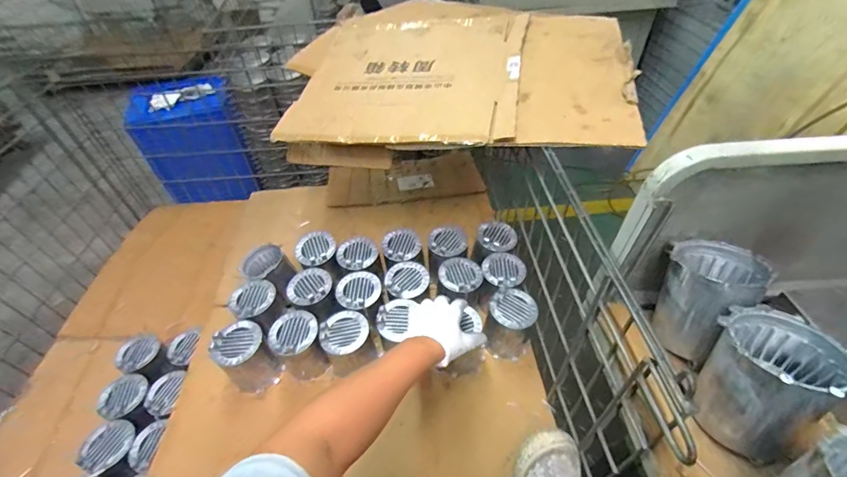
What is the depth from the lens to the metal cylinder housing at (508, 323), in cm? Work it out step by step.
Opposite edges: (511, 288), (511, 359)
Physical size across the line of sight ≈ 13.9 cm
Size in pixels = 359 - 288 = 71 px
Focal length ≈ 380 px
Distance from the camera = focal length * physical size / size in pixels = 380 * 13.9 / 71 = 74.4 cm
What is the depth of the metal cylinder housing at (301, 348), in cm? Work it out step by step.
Opposite edges: (279, 317), (322, 374)
Physical size across the line of sight ≈ 13.7 cm
Size in pixels = sqrt((322 - 279)^2 + (374 - 317)^2) = 71 px
Distance from the camera = focal length * physical size / size in pixels = 380 * 13.7 / 71 = 73.3 cm
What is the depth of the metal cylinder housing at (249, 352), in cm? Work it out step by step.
Opposite edges: (226, 326), (260, 392)
Physical size across the line of sight ≈ 13.9 cm
Size in pixels = sqrt((260 - 226)^2 + (392 - 326)^2) = 74 px
Distance from the camera = focal length * physical size / size in pixels = 380 * 13.9 / 74 = 71.4 cm
